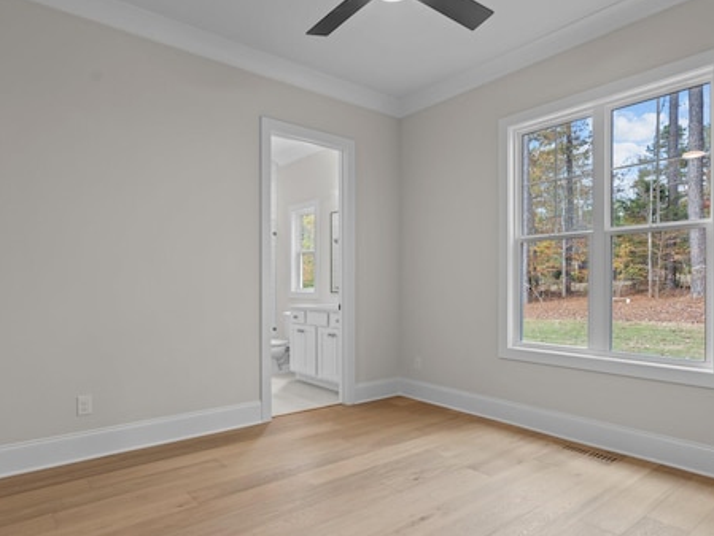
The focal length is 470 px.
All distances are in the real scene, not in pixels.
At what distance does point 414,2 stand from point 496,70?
3.65 ft

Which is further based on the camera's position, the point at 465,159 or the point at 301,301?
the point at 301,301

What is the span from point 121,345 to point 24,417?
2.13 feet

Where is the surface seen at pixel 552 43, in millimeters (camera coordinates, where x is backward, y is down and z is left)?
(-3542, -1650, -1443)

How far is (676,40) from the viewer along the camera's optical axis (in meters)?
2.93

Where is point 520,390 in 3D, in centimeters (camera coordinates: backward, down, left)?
(-370, 97, -129)

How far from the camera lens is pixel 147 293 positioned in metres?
3.22

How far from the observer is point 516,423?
370cm

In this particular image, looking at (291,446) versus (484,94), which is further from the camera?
(484,94)

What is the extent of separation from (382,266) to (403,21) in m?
2.17

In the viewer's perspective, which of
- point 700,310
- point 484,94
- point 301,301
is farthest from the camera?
point 301,301

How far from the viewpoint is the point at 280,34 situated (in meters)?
3.49

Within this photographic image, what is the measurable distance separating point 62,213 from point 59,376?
1.00 meters

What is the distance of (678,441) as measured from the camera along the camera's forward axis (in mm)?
2839

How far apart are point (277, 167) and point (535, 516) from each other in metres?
5.79

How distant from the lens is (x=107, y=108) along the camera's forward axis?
3096 mm

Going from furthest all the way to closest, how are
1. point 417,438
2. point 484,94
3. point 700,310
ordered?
1. point 484,94
2. point 417,438
3. point 700,310

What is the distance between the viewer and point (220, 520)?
7.16ft

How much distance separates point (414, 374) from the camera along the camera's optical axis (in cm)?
463

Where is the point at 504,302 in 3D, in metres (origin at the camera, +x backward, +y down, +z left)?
(-3.82, 0.29, -1.20)

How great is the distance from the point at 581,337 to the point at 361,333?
1914mm

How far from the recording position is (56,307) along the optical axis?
9.43 ft

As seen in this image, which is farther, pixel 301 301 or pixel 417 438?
pixel 301 301
